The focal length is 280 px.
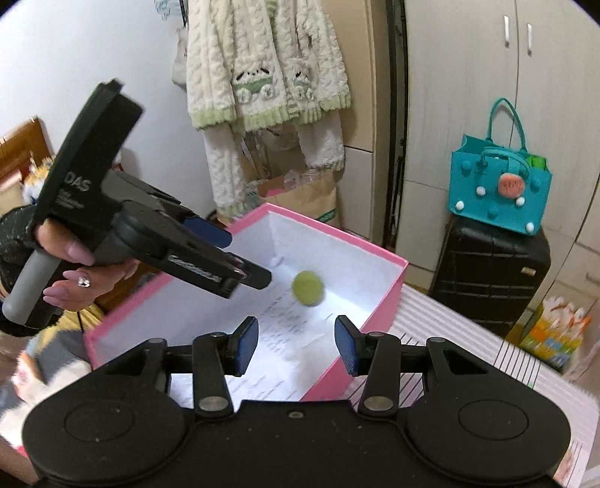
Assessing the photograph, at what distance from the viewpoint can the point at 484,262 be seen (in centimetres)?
67.3

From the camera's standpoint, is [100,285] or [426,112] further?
[426,112]

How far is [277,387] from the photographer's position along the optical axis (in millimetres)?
287

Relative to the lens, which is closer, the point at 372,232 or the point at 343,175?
the point at 343,175

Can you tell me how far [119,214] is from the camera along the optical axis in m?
0.126

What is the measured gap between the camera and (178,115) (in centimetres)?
115.1

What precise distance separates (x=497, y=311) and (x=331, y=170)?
2.796ft

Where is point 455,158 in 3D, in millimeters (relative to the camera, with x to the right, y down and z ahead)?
(416, -264, 608)

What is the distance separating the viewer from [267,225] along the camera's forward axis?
39.0cm

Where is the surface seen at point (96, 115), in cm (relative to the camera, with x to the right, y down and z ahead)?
(-9.9, -7.2, 9.8)

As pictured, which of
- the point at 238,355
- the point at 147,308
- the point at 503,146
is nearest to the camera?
the point at 238,355

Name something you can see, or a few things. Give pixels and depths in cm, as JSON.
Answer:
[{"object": "box", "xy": [338, 244], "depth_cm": 32.0}]

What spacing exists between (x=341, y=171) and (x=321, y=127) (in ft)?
0.849

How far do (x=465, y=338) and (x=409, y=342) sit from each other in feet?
0.263

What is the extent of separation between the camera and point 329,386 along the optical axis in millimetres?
215

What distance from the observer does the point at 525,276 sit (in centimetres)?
60.3

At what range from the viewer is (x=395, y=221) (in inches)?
42.08

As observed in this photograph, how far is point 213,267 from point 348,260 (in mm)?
199
